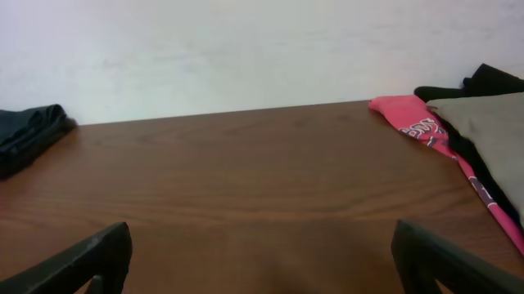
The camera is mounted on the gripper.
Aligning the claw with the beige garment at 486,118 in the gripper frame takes 33.1 cm to the right and 5.2 cm down.
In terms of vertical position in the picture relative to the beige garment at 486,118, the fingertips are further down.
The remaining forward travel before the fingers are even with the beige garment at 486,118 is 29.9 cm.
